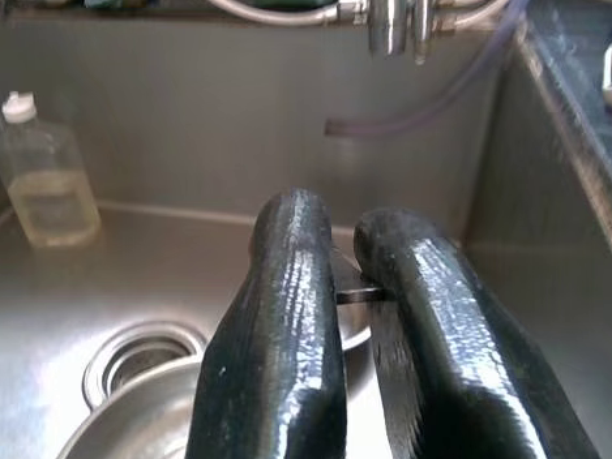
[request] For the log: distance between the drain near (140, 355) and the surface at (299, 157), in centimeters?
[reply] I get 23.8 cm.
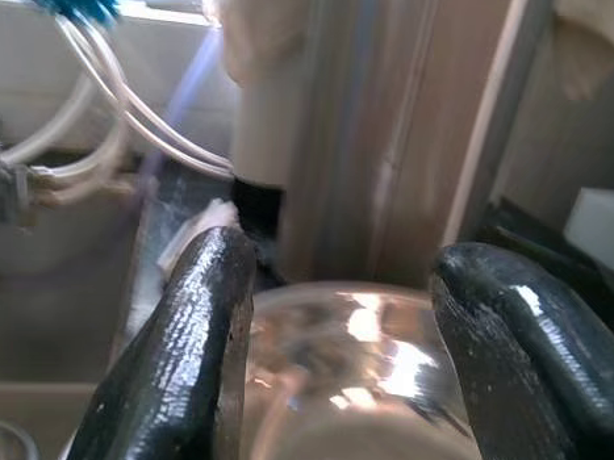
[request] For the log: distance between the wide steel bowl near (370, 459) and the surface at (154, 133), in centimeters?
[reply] I get 30.3 cm.
